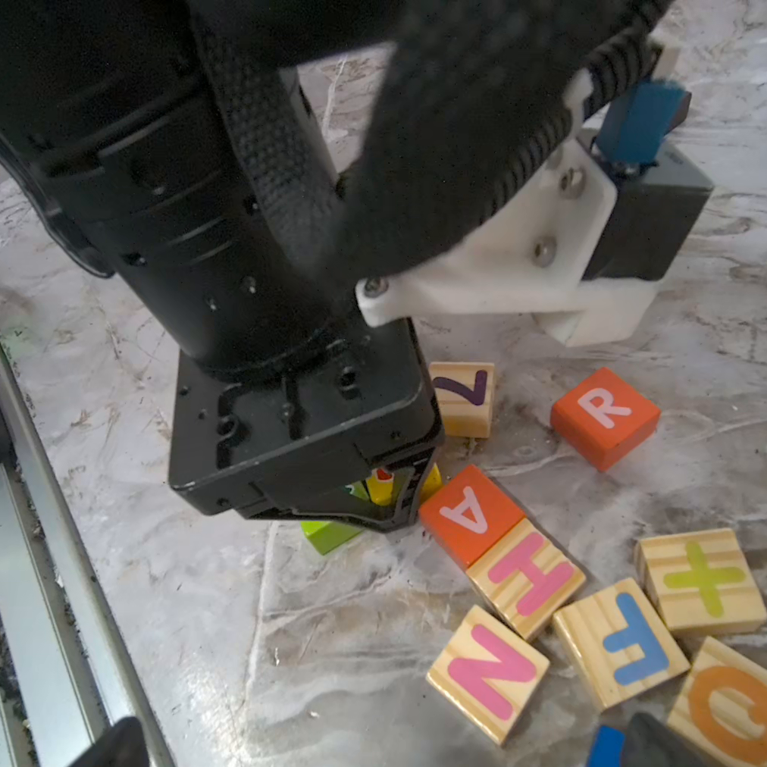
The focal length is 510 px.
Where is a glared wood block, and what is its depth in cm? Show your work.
Pixel: (621, 646)
Endpoints: (577, 666), (659, 620)
Size in pixels = sqrt((659 - 577)**2 + (666 - 620)**2) = 94 px
True size ~ 3.0 cm
Distance = focal length * true size / size in pixels = 510 * 3.0 / 94 = 16.3 cm
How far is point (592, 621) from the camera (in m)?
0.166
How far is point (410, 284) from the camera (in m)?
0.124
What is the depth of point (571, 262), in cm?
13.2
